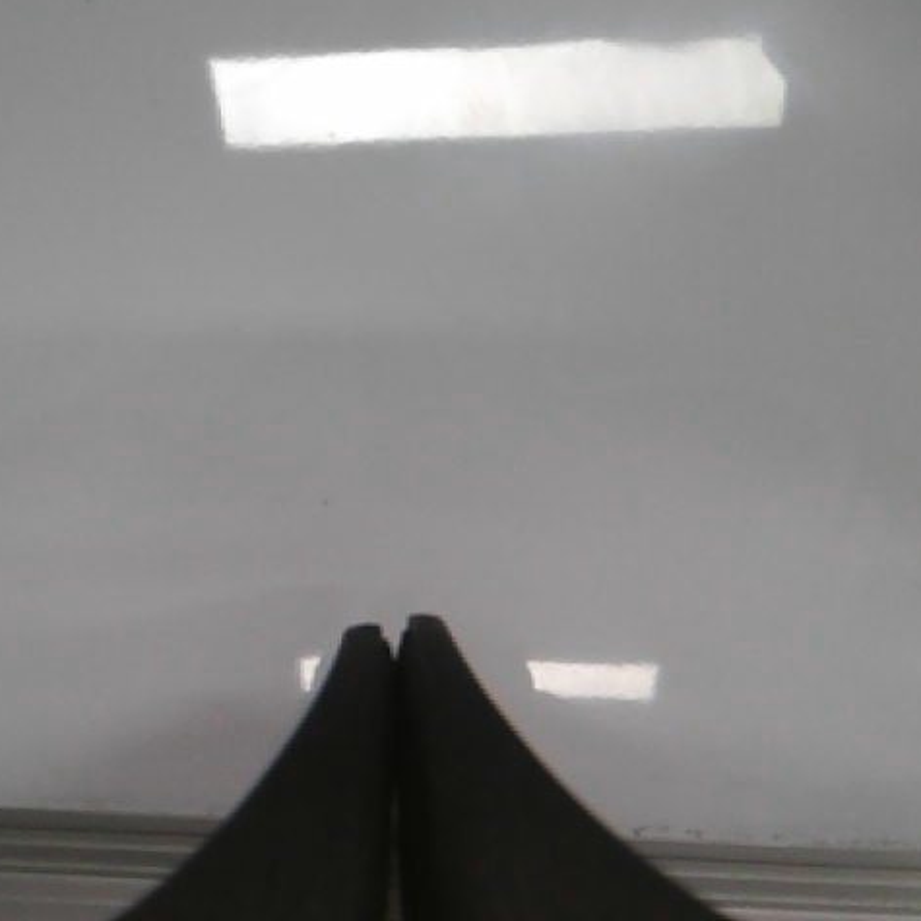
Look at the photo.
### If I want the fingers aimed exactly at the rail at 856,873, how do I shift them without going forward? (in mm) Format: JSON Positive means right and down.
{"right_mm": 68, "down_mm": 41}

